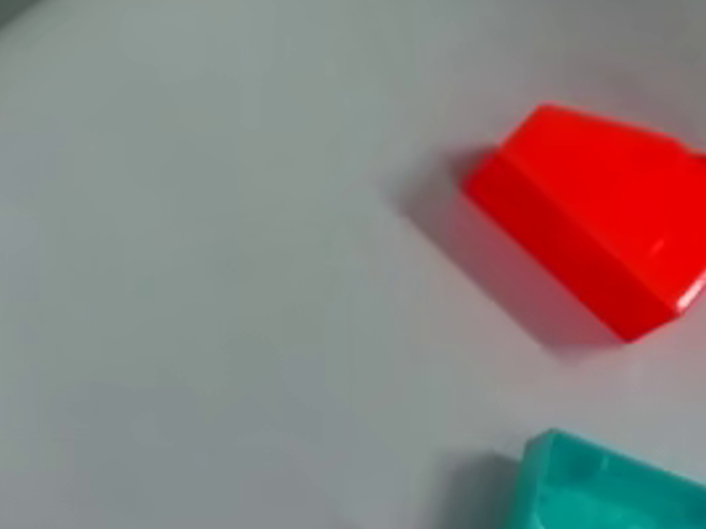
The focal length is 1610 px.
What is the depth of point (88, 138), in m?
0.22
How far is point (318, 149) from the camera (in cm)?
22.1
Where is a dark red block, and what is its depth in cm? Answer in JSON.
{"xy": [635, 218], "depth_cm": 20.9}
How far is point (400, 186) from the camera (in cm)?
22.1
